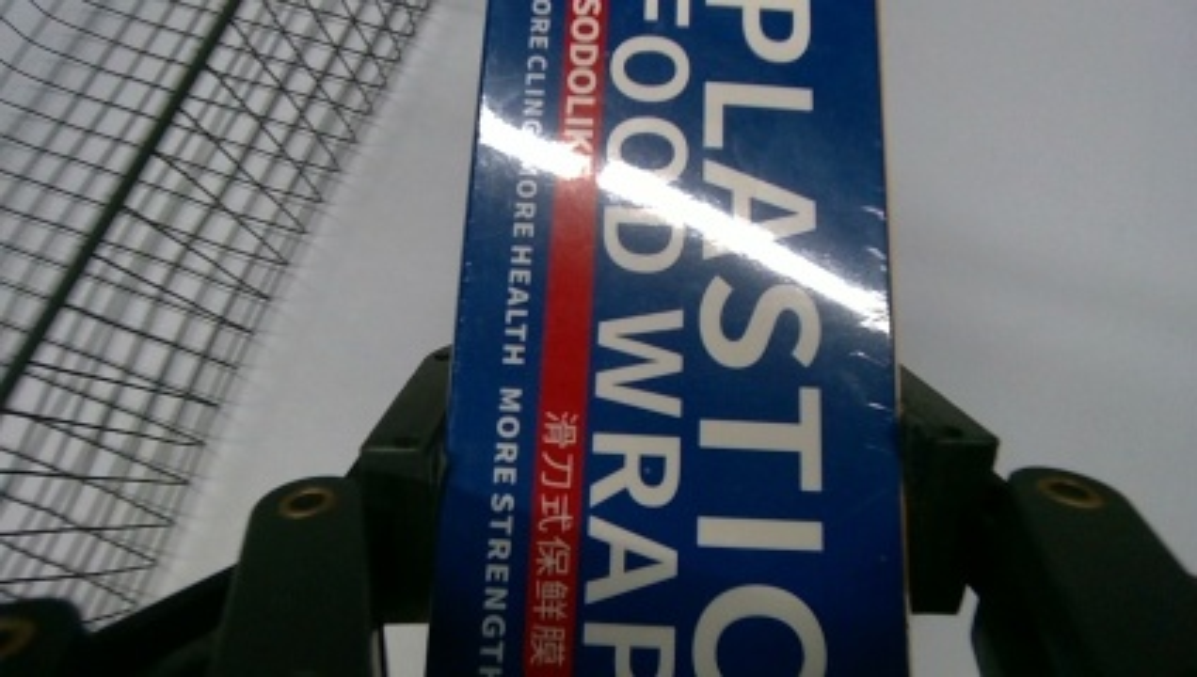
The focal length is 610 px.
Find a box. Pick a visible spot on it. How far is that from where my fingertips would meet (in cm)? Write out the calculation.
Where the fingertips would meet: pixel (645, 385), depth ≈ 11.2 cm
Box: pixel (670, 520), depth ≈ 5.9 cm
Ahead = object depth − fingertip depth = 5.9 − 11.2 = -5.3 cm
Right of the fingertips ≈ -0.2 cm
Down from the fingertips ≈ 0.9 cm
Straight-line distance = √(ahead² + right² + down²) = √((-5.3)² + (-0.2)² + 0.9²) = 5.4 cm
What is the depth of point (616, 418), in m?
0.06
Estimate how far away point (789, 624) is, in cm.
5.7
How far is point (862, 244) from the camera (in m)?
0.06
